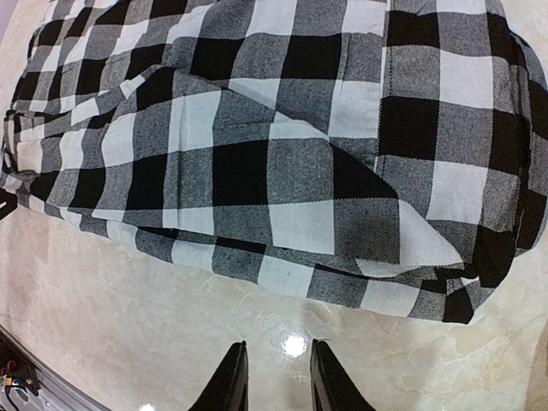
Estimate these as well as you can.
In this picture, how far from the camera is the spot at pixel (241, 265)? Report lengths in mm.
192 millimetres.
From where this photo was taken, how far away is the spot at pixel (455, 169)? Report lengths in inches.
6.4 inches.
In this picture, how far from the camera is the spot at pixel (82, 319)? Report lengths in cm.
25.6 centimetres.
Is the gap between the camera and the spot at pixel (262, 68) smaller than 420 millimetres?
Yes.
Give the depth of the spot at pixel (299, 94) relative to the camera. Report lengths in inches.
7.5 inches.
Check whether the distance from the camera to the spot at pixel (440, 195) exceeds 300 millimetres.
No.
